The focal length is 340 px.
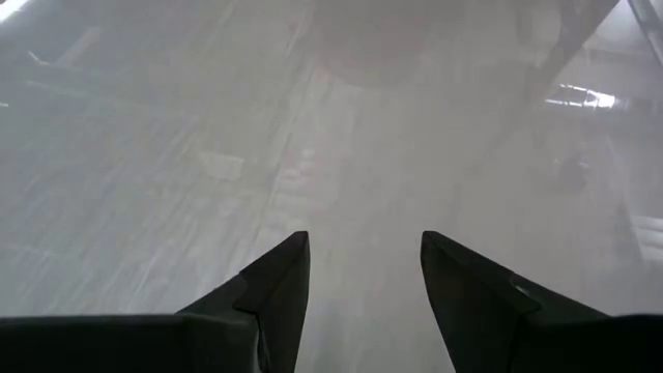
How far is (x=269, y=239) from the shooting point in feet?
0.64

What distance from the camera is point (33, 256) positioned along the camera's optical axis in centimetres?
18.0

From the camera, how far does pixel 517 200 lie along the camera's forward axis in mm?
219

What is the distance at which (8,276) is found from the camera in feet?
0.57

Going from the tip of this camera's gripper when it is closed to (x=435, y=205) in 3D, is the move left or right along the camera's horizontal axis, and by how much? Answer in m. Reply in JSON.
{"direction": "right", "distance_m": 0.054}

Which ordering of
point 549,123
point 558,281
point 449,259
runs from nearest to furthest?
point 449,259, point 558,281, point 549,123

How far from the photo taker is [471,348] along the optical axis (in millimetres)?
75

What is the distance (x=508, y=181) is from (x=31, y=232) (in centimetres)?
29.2

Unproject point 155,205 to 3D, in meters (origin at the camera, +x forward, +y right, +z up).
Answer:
(0.201, -0.107, -0.010)

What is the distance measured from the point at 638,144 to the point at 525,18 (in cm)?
16.3

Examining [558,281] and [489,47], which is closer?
[558,281]

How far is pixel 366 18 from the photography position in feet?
1.02

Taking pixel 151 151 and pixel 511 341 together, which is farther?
pixel 151 151

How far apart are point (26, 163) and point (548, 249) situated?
1.077 feet

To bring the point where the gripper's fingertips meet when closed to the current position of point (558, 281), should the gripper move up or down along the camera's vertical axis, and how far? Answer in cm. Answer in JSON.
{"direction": "down", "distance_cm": 3.4}

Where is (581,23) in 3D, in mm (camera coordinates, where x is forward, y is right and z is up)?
(333, 248, 167)

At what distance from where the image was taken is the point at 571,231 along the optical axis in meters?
0.21

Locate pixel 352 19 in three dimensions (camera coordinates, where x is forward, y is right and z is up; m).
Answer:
(0.308, 0.017, 0.158)

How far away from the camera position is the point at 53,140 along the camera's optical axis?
0.22 metres

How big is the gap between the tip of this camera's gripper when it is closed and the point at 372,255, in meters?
0.09

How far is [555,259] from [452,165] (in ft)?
0.27

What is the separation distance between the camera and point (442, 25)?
314 millimetres

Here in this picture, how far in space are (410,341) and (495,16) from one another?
1.045 feet

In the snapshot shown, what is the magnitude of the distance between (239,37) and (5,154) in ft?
0.59

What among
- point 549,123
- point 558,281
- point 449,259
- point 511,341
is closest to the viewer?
point 511,341

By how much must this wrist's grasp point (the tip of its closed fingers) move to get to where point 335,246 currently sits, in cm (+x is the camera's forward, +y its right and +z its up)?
(8.8, -1.0, -1.4)

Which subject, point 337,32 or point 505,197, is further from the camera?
point 337,32
